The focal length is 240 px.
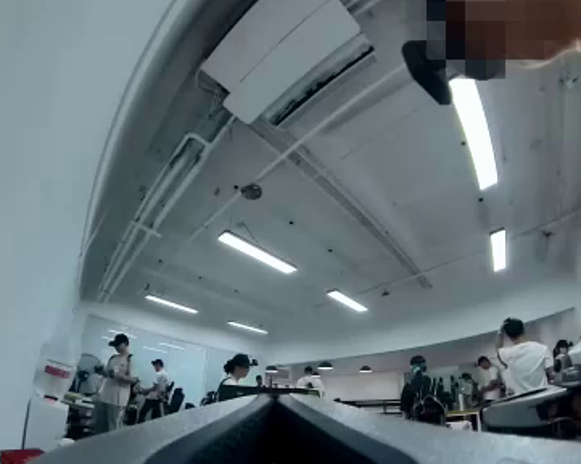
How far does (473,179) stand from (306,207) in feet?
7.563

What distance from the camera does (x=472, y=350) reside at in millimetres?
4220

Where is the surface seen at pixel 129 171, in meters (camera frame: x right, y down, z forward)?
(-1.852, -0.769, 2.522)

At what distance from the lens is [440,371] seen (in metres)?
4.413

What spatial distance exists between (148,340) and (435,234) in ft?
21.149

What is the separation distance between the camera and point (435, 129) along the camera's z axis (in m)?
2.388

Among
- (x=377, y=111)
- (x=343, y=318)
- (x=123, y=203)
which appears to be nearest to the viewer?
(x=377, y=111)

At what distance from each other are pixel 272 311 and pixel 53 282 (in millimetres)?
6552

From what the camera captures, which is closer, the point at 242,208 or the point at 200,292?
the point at 242,208

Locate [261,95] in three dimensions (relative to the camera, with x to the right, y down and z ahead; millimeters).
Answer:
(-183, -931, 1587)

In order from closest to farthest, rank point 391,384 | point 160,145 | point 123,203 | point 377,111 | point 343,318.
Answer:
point 377,111 < point 160,145 < point 123,203 < point 391,384 < point 343,318

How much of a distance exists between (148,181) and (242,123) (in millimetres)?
1531

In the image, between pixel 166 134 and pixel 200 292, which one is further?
pixel 200 292

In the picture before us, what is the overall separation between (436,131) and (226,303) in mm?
6417

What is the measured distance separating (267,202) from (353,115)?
1.698 meters

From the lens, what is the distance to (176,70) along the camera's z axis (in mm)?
1670

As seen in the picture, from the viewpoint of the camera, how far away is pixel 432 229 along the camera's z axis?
367.8 centimetres

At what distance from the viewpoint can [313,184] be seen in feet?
9.892

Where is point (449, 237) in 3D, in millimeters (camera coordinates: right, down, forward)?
(2707, 18, 3804)

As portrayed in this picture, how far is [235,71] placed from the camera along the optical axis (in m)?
1.443

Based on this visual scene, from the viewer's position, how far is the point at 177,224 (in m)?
4.050

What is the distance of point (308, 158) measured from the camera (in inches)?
101.45
